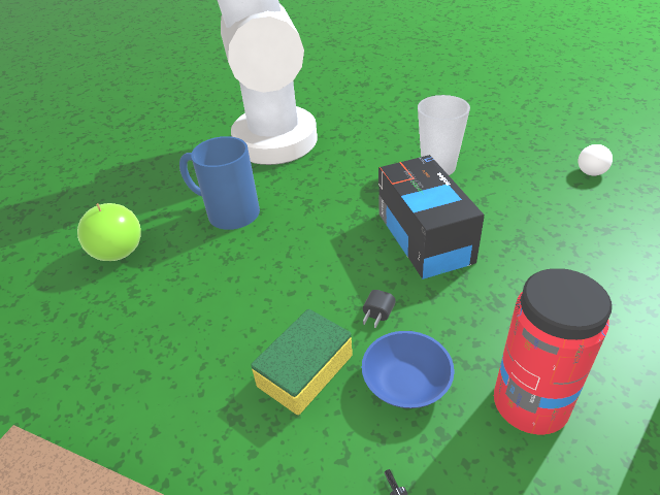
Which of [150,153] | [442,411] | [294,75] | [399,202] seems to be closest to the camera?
[442,411]

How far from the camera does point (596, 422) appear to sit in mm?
482

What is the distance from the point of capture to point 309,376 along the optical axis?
49.3 centimetres

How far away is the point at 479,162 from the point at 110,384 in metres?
0.57

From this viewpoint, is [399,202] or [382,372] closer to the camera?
[382,372]

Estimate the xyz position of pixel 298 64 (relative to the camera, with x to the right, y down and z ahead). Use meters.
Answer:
(-0.043, -0.252, 0.741)

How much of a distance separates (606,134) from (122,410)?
0.78 meters

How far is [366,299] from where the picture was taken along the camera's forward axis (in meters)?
0.61

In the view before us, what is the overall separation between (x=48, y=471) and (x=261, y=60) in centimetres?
53.8

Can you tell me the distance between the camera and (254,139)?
818 mm

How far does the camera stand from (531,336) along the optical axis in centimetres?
40.2

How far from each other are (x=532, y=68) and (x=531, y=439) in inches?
30.26

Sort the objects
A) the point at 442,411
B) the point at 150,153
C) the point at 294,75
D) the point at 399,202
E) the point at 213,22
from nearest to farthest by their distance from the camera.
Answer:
the point at 442,411, the point at 399,202, the point at 294,75, the point at 150,153, the point at 213,22

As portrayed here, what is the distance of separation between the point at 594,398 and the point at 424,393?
0.513 ft

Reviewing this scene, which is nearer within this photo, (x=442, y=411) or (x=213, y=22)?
(x=442, y=411)

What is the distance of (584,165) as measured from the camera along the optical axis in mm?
738

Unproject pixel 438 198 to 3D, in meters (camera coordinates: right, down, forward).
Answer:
(0.124, -0.056, 0.616)

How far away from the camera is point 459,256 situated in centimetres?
62.1

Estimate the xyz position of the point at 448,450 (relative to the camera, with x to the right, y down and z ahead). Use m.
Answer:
(0.104, 0.178, 0.472)

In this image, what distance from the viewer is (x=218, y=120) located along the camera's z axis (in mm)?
944

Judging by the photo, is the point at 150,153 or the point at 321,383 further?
the point at 150,153

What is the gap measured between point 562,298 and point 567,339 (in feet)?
0.10

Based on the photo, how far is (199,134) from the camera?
0.91 metres
